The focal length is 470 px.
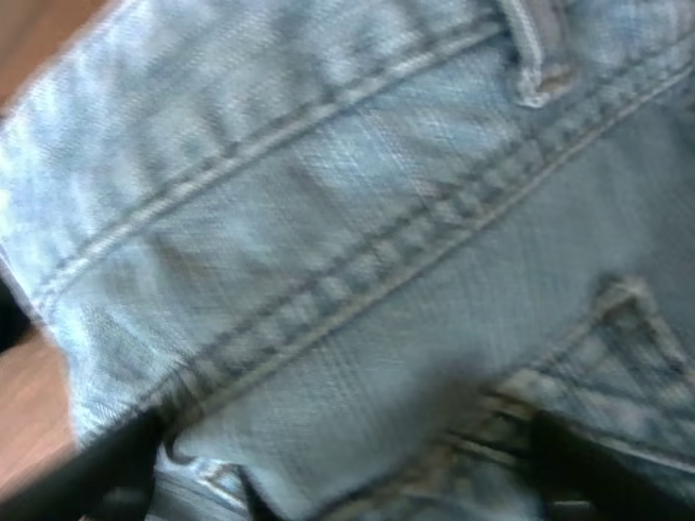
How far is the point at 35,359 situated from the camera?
25.0cm

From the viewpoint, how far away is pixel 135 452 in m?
0.08

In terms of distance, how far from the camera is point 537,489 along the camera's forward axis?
86 mm

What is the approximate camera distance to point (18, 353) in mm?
254

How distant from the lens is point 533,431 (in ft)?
0.28

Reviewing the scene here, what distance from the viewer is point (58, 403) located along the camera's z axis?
0.24 metres

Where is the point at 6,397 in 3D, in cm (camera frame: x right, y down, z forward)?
(-18.4, 7.4, 25.4)

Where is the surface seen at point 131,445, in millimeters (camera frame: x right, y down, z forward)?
(-35, 30, 77)

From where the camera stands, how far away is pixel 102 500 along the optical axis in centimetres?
6.9

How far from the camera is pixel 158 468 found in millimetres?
88

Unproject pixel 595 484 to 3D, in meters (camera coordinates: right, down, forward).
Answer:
(0.036, 0.032, 0.066)

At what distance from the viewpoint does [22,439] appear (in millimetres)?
249
